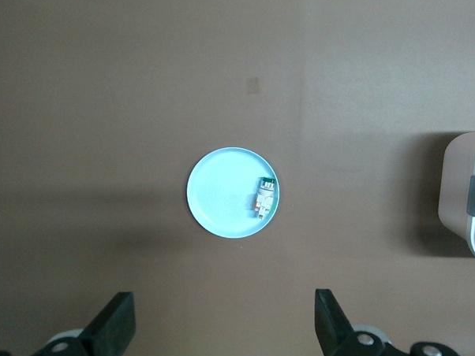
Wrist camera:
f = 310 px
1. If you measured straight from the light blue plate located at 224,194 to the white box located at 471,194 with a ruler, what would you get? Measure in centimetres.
~42.5 centimetres
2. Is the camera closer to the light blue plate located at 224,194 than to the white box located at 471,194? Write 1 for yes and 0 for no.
0
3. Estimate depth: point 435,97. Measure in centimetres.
Depth: 58.0 centimetres.
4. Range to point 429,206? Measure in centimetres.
Approximately 60.9 centimetres.
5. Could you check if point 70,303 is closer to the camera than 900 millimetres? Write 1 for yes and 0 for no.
1
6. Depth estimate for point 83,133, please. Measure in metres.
0.631 metres or so.
